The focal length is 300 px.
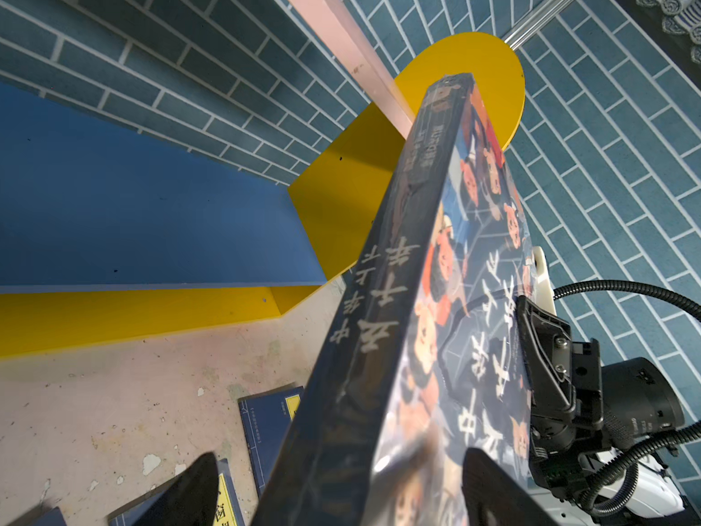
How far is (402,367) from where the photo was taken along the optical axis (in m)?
0.081

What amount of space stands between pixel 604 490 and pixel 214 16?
70.3cm

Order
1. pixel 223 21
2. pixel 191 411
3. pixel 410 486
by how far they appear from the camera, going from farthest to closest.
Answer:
pixel 223 21, pixel 191 411, pixel 410 486

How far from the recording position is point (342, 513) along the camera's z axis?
2.46 inches

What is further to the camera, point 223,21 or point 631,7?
point 631,7

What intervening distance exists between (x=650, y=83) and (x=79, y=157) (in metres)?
0.957

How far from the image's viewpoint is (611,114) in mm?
679

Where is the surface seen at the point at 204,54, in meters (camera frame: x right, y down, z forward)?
(-0.225, -0.296, 0.484)

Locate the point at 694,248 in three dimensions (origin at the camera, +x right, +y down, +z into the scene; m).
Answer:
(0.653, -0.025, 0.606)

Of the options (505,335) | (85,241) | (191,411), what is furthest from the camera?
(191,411)

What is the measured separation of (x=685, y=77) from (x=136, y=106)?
98.7 cm

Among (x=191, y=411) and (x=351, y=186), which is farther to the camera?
(x=351, y=186)

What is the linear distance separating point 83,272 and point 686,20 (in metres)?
1.030

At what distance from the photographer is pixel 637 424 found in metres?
0.229

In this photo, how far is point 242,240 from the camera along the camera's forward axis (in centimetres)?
43.2

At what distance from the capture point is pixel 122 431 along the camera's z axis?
0.325m

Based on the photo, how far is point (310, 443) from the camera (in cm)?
7.4

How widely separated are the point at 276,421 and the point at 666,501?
50.4 centimetres

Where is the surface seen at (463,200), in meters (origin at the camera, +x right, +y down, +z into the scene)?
(0.050, -0.025, 0.140)

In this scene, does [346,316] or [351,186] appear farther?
[351,186]

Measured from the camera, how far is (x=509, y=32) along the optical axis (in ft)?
2.512

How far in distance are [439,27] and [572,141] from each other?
368 millimetres

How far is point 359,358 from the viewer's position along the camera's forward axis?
0.276 ft
